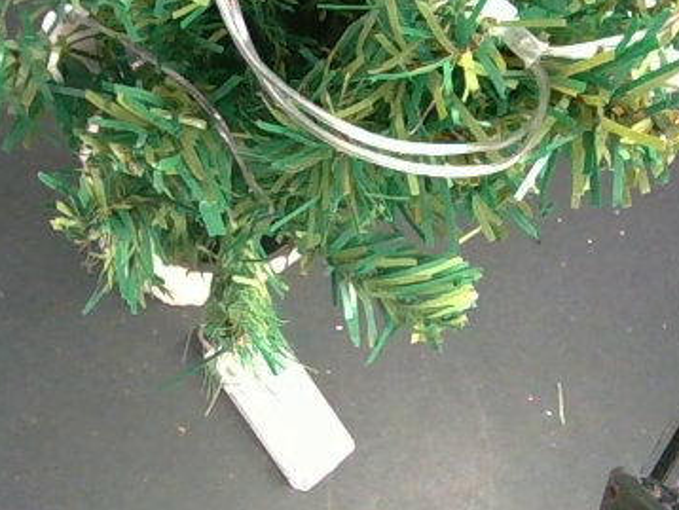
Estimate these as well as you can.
**Question:** What distance is there between point 444,382 and point 524,33 in mm?
**Answer:** 272 millimetres

**Question:** What's the distance between point 429,353 and point 621,57 in mm?
**Answer:** 269 millimetres

**Question:** How far does the tree at 344,48 lie from the point of view of this shot in mm? Answer n/a if you can't see it.
**Answer:** 148 millimetres

